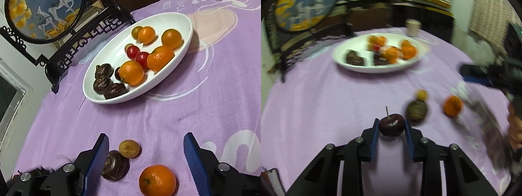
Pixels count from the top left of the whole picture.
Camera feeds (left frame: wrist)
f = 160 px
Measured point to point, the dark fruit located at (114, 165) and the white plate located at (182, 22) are 27.6 cm apart.
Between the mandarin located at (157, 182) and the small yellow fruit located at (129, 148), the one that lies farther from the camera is the small yellow fruit.
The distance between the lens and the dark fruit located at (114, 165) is 18.0 cm.
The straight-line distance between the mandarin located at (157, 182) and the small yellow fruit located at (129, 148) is 6.4 cm.
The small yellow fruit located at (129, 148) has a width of 2.8 cm.
